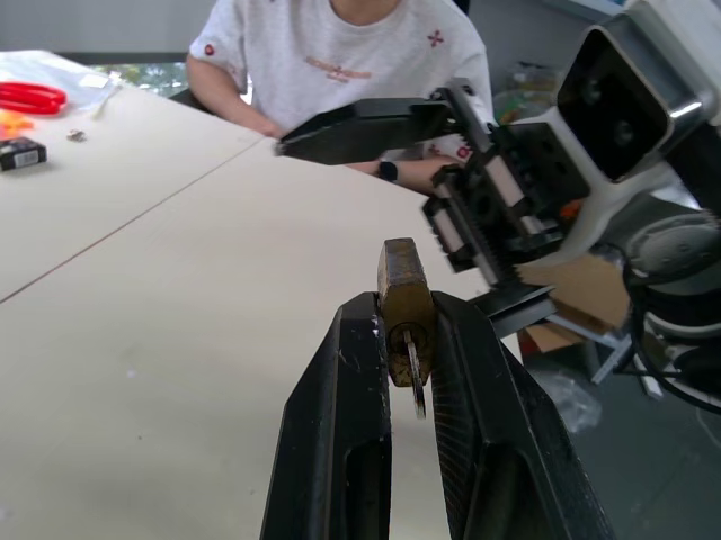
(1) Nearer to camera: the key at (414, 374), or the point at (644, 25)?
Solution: key at (414, 374)
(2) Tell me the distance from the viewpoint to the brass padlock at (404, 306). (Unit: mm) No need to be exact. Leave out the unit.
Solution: 91
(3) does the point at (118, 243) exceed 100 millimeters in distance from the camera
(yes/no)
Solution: yes
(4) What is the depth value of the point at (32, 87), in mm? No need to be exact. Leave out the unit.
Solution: 463
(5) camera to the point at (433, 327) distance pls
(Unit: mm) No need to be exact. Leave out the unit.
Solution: 90
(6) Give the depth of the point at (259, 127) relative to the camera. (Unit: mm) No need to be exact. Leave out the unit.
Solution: 756
